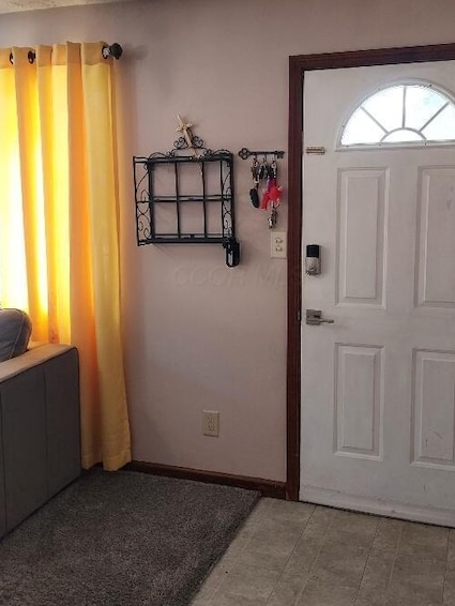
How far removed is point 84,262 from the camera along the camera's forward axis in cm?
314

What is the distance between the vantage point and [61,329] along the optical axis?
10.7 ft

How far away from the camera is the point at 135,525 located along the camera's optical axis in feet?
9.22

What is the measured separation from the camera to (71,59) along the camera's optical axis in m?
2.98

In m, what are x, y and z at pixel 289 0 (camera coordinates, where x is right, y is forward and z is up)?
(0.27, 2.72, 1.31)

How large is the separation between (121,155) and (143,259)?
52cm

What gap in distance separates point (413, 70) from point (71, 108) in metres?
1.57

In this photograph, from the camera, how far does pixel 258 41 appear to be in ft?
9.18

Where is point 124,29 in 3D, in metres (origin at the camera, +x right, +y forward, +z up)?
(-0.49, 3.03, 1.31)

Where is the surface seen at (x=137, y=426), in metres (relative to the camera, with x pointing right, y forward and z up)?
(-0.46, 3.32, -0.63)

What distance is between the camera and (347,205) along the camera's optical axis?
9.02 feet

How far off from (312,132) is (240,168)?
1.20 feet

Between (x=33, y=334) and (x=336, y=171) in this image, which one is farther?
(x=33, y=334)

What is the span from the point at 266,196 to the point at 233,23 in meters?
0.79

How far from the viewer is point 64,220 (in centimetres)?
314

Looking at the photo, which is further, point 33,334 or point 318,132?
point 33,334

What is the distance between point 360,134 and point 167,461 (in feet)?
6.06

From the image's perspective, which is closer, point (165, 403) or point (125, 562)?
point (125, 562)

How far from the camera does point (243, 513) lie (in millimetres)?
2911

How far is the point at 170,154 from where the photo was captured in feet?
9.93

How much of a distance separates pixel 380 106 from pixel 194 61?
892 millimetres
